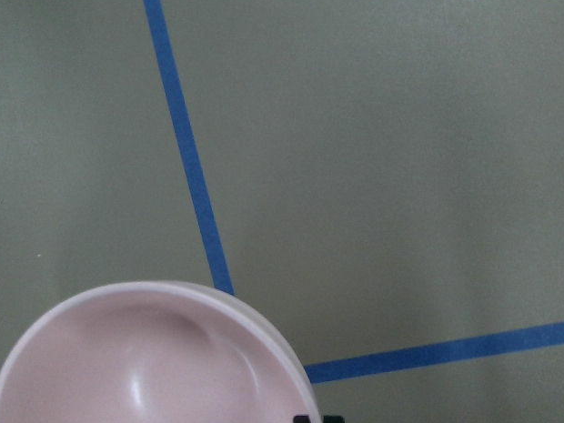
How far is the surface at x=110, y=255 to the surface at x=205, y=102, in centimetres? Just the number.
10

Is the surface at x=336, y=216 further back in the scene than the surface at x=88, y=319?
Yep.

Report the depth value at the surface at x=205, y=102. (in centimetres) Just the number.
23

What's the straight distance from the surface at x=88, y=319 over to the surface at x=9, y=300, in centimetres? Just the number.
12

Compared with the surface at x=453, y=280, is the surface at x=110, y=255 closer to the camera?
Nope.

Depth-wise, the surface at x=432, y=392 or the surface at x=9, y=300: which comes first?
surface at x=432, y=392

